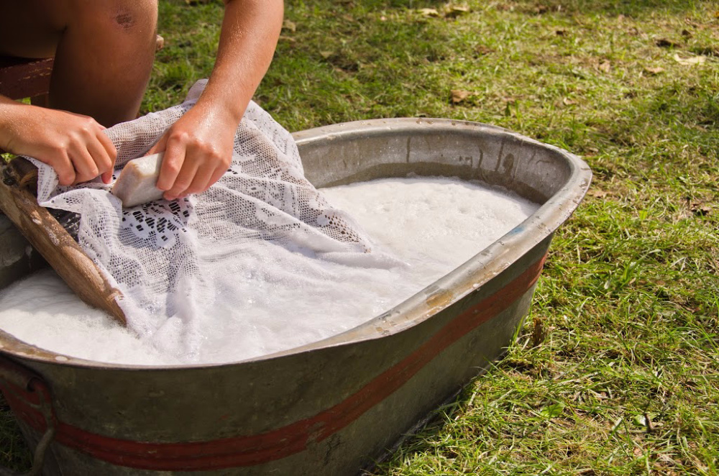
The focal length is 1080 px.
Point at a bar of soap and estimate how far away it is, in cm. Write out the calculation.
Location: (139, 181)
Edge pixels: (122, 206), (161, 152)
Span in pixels = √((161 - 122)² + (206 - 152)²) = 67 px
Real span ≈ 7.5 cm
Depth = focal length · real span / span in pixels = 1080 · 7.5 / 67 = 120.9 cm
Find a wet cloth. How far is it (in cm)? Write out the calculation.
Location: (206, 229)
Edge pixels: (80, 244), (350, 218)
Span in pixels = √((350 - 80)² + (244 - 218)²) = 271 px
Real span ≈ 33.2 cm
Depth = focal length · real span / span in pixels = 1080 · 33.2 / 271 = 132.3 cm
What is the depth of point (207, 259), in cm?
131.6
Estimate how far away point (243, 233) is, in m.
1.363
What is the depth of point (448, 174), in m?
1.663
